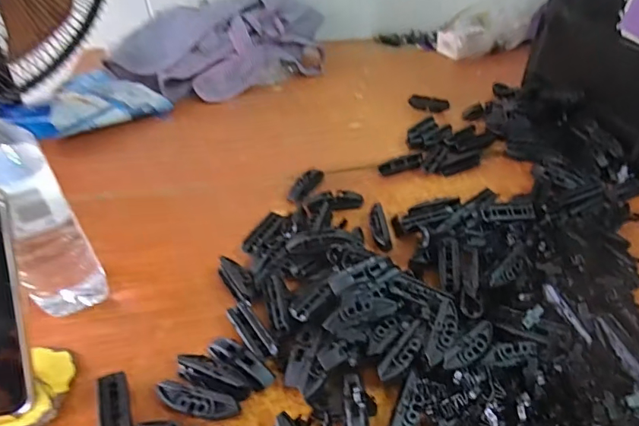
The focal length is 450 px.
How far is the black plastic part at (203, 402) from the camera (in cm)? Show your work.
Endpoints: (155, 389), (240, 413)
Real span ≈ 7.2 cm
Apparent span = √((240 − 155)² + (413 − 389)²) = 88 px
Depth = focal length × real span ÷ apparent span = 450 × 7.2 ÷ 88 = 36.8 cm
